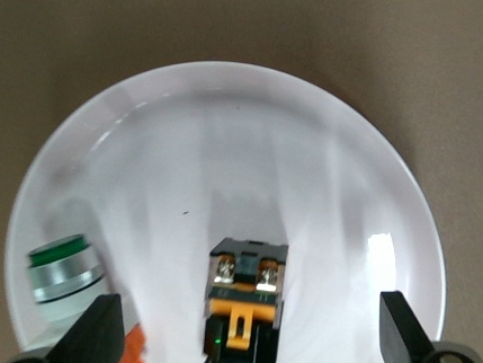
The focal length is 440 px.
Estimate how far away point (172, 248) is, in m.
0.19
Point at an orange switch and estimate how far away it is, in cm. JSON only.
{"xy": [244, 311], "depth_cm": 15.8}
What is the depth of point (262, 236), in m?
0.19
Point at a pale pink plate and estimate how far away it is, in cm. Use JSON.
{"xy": [255, 129], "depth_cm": 18.2}
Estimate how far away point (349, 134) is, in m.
0.17
